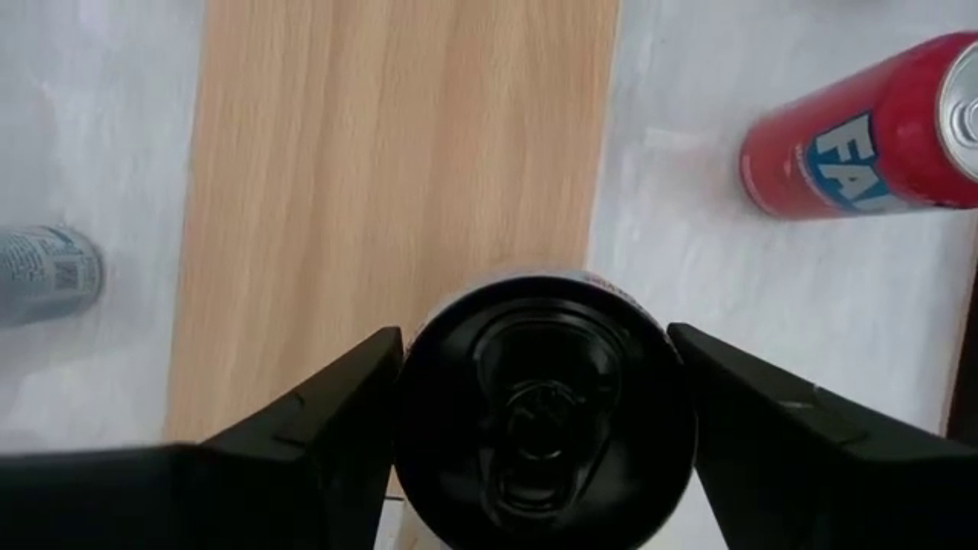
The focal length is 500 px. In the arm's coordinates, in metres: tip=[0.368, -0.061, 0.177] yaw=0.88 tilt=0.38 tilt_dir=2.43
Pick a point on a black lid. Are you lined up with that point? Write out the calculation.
Black lid: at (544, 420)
Going straight down, the gripper lands at: (538, 358)
Error right in the picture: about -0.001 m
Error up in the picture: about -0.008 m
Picture right, in the arm's axes = (cos(yaw), sin(yaw)) = (cos(0.88), sin(0.88)) = (0.637, 0.771)
Picture up, in the arm's axes = (-sin(yaw), cos(yaw)) = (-0.771, 0.637)
Move = error right * picture right + error up * picture up = -0.001 * (0.637, 0.771) + (-0.008) * (-0.771, 0.637) = (0.006, -0.006) m
New position = tip + move = (0.368, -0.061) + (0.006, -0.006) = (0.374, -0.067) m
Distance to move = sqrt(0.006^2 + (-0.006)^2) = 0.008 m
Lined up (within 0.02 m)? 0.008 < 0.02, so yes
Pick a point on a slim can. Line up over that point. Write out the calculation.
Slim can: at (52, 275)
Going straight down, the gripper lands at: (538, 358)
Error right in the picture: about -0.231 m
Error up in the picture: about 0.018 m
Picture right, in the arm's axes = (cos(yaw), sin(yaw)) = (cos(0.88), sin(0.88)) = (0.637, 0.771)
Picture up, in the arm's axes = (-sin(yaw), cos(yaw)) = (-0.771, 0.637)
Move = error right * picture right + error up * picture up = -0.231 * (0.637, 0.771) + 0.018 * (-0.771, 0.637) = (-0.161, -0.167) m
New position = tip + move = (0.368, -0.061) + (-0.161, -0.167) = (0.207, -0.228) m
Distance to move = sqrt((-0.161)^2 + (-0.167)^2) = 0.232 m
Lined up to begin with (within 0.02 m)? 0.232 >= 0.02, so no
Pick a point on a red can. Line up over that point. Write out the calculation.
Red can: at (864, 150)
Going straight down, the gripper lands at: (538, 358)
Error right in the picture: about 0.137 m
Error up in the picture: about 0.069 m
Picture right, in the arm's axes = (cos(yaw), sin(yaw)) = (cos(0.88), sin(0.88)) = (0.637, 0.771)
Picture up, in the arm's axes = (-sin(yaw), cos(yaw)) = (-0.771, 0.637)
Move = error right * picture right + error up * picture up = 0.137 * (0.637, 0.771) + 0.069 * (-0.771, 0.637) = (0.034, 0.150) m
New position = tip + move = (0.368, -0.061) + (0.034, 0.150) = (0.402, 0.089) m
Distance to move = sqrt(0.034^2 + 0.150^2) = 0.154 m
Lined up to begin with (within 0.02 m)? 0.154 >= 0.02, so no
